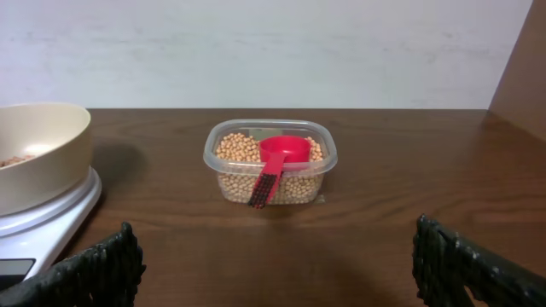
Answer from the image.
- How far to go forward till I'm level with the small scoop at 294,153?
- 254 mm.
- How far must the arm move sideways so the gripper is aligned with the scale at 38,228?
- Left 235 mm.
- Along the direction of approach, how far does the bowl at 44,128 lie ahead of the tips?
- 263 mm.
- How far ahead of the fingertips is the scale at 38,228, measured along the gripper's pointing direction?
- 146 mm.
- Identify whether the small scoop at 294,153 is left or right of the gripper in the image.
- Right.
- How far left or right of the fingertips is the bowl at 44,128?
- Left 295 mm.
